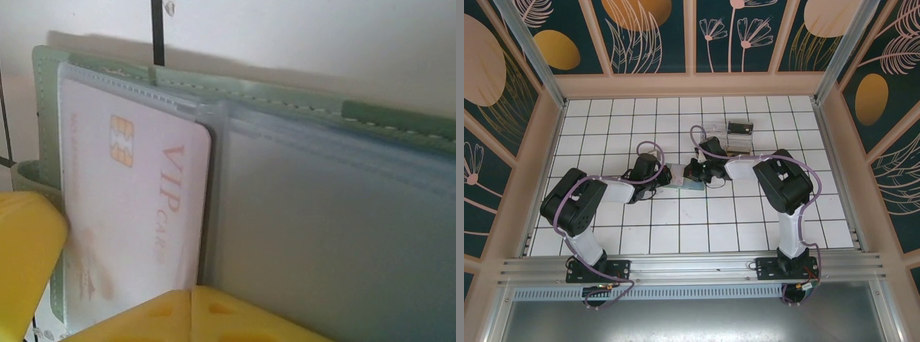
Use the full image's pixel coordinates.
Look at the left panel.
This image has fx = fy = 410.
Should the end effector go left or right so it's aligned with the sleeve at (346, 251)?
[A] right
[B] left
[A] right
